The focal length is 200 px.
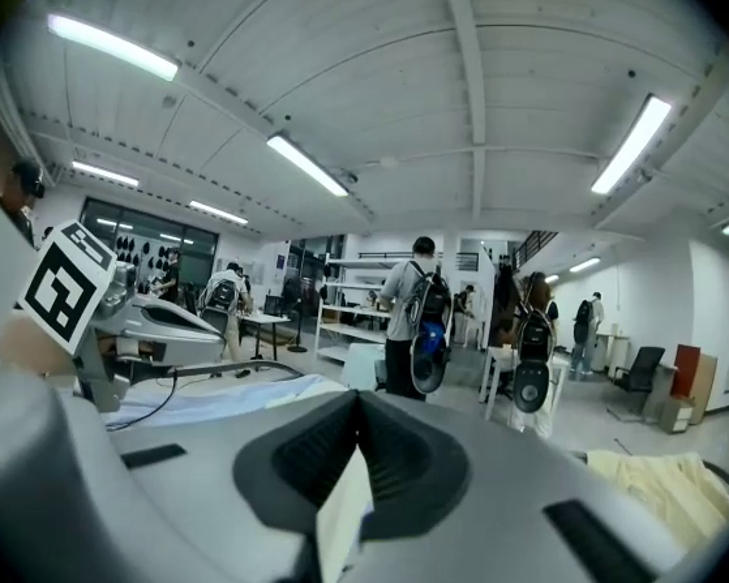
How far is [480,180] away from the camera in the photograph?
1917mm

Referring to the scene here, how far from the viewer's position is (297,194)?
3.162m

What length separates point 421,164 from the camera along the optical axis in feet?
6.944

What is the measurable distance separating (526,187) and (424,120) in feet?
5.487

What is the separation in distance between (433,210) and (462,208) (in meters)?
0.494

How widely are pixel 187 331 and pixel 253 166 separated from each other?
3.171 meters

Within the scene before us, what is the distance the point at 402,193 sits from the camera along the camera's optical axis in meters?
2.851

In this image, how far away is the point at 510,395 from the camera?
2.118 m

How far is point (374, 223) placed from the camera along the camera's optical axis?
149.10 inches

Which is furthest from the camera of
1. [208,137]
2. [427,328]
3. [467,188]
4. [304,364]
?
[304,364]

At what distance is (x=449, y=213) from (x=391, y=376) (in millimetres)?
2813

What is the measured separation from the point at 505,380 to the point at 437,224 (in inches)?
102.78

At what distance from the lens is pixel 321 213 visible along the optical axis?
3.864 meters

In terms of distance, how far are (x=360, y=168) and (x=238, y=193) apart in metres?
2.427

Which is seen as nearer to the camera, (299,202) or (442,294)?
(442,294)

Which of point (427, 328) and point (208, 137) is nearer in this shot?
point (427, 328)

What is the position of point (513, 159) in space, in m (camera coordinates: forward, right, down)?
(1.626, 1.642, -1.466)

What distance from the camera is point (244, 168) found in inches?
93.18

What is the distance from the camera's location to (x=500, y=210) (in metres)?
2.681

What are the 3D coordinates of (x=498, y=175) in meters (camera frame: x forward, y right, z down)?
(1.953, 1.662, -1.446)

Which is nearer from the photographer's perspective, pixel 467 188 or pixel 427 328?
pixel 427 328

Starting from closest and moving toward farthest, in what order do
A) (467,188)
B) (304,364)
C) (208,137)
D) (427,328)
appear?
(427,328) → (208,137) → (467,188) → (304,364)

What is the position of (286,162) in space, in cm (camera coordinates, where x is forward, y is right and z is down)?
(226.6, -104.8, -173.9)
